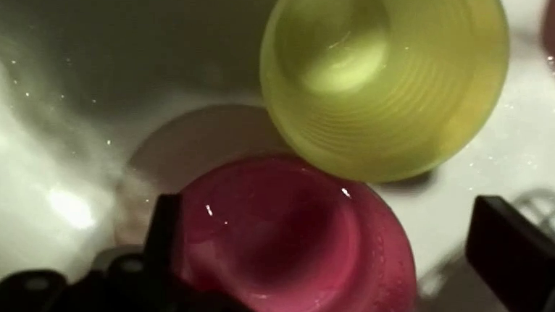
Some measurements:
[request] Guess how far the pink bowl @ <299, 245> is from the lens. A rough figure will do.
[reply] about 27 centimeters
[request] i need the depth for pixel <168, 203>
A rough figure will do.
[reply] about 15 centimeters
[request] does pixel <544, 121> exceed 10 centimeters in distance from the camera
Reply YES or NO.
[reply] YES
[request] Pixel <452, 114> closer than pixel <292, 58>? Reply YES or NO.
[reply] YES
